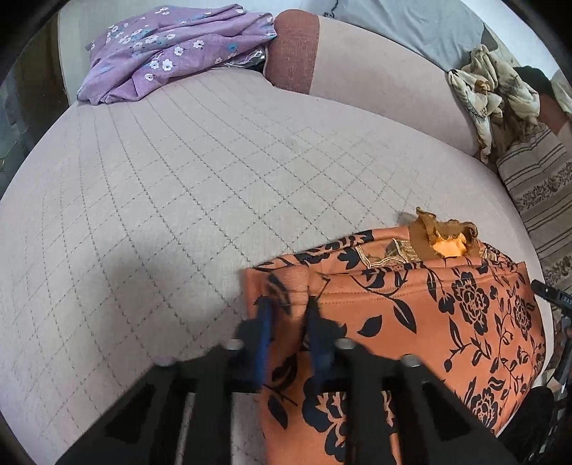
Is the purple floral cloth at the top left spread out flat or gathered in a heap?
The purple floral cloth is gathered in a heap.
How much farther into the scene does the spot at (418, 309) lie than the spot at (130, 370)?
Approx. 0.044 metres.
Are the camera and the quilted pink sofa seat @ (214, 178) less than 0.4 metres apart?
Yep.
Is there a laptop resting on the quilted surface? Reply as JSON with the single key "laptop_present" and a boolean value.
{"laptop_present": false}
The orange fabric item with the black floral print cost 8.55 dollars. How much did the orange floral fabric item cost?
8.55 dollars
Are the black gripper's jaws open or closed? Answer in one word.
Closed
